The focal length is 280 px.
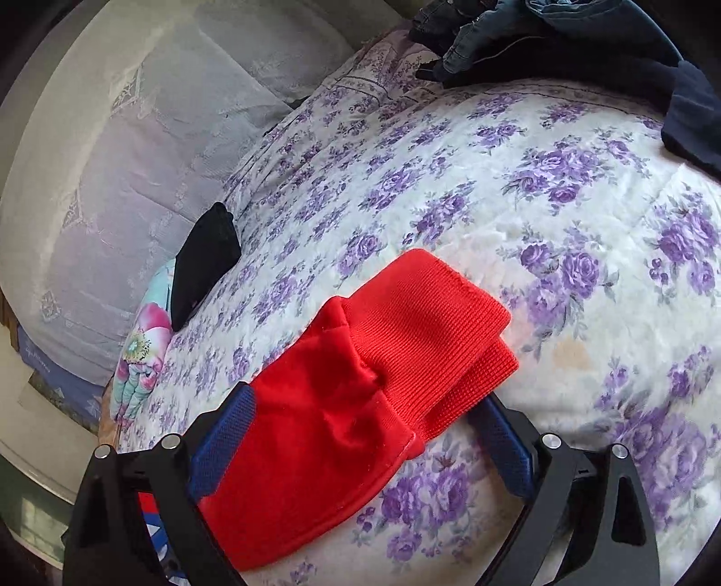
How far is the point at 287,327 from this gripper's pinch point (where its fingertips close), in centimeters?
12.0

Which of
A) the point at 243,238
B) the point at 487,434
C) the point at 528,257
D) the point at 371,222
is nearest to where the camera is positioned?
the point at 487,434

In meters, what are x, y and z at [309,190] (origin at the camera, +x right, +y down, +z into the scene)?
(-0.088, -0.195, 0.432)

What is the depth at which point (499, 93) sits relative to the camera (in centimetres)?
22.2

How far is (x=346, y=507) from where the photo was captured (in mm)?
86

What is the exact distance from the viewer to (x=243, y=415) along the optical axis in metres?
0.10

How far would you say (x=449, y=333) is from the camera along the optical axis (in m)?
0.09

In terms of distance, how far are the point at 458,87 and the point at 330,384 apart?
0.45 metres

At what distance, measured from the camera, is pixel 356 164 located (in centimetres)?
35.8

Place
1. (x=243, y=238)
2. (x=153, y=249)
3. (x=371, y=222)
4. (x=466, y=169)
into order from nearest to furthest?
(x=466, y=169), (x=371, y=222), (x=243, y=238), (x=153, y=249)

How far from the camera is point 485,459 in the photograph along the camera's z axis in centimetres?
8.1

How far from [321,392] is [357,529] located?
67 millimetres

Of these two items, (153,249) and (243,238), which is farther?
(153,249)

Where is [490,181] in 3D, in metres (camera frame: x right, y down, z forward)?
(0.086, -0.084, 0.158)

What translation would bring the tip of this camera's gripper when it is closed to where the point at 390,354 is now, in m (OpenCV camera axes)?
(0.010, -0.019, -0.026)

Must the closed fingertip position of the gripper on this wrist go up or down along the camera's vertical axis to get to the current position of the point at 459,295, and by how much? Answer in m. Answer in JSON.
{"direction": "up", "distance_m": 0.041}

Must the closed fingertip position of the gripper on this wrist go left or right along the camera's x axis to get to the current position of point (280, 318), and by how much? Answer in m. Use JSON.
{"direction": "left", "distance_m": 0.075}

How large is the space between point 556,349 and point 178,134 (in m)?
0.87

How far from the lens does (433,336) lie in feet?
0.31

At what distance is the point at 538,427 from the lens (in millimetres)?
72

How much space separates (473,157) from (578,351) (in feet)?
0.58

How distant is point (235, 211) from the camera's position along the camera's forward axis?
61.9 cm

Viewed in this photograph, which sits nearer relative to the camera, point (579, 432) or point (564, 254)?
point (579, 432)

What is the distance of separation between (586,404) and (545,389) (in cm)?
1.7

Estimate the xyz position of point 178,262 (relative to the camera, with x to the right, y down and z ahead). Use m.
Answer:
(-0.467, -0.114, 0.590)

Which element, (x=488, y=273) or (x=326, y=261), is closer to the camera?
(x=488, y=273)

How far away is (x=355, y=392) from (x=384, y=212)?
0.17 meters
